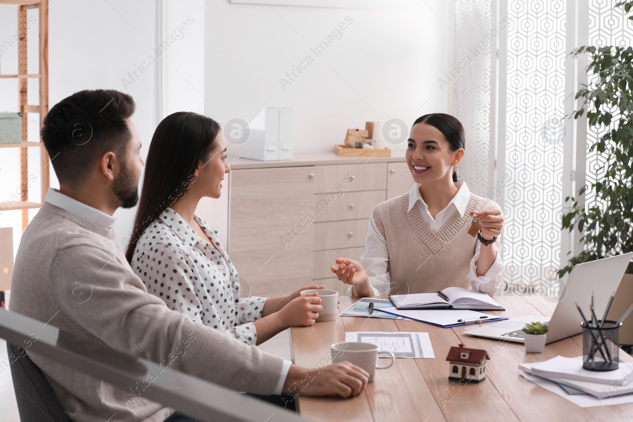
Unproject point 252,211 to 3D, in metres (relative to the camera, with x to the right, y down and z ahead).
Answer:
(-0.43, 0.00, 4.04)

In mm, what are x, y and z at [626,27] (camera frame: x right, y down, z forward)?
(1814, -1073, 3562)

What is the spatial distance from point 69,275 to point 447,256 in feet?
5.14

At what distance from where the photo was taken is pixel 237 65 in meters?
4.45

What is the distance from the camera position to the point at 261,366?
1299 millimetres

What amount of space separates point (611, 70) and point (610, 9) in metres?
0.55

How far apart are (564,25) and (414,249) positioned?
7.56 ft

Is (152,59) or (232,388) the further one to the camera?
(152,59)

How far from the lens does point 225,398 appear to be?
658mm

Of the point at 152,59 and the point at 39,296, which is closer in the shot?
the point at 39,296

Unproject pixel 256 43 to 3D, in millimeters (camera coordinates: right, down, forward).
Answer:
(-445, -1235, 4500)

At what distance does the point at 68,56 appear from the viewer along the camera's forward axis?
152 inches

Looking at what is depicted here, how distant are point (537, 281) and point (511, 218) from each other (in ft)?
1.51

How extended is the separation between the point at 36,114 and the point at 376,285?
2.65 meters

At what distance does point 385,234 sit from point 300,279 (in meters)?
1.86

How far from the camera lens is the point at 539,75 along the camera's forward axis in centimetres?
405

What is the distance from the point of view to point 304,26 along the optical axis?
15.3ft

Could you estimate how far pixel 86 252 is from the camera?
1.20 m

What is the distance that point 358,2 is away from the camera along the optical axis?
4891mm

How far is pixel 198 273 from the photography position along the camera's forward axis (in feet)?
5.41

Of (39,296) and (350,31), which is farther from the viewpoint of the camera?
(350,31)

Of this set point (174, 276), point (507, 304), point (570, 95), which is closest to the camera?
point (174, 276)

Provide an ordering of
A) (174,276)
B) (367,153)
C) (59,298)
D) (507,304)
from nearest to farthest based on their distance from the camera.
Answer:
(59,298) → (174,276) → (507,304) → (367,153)
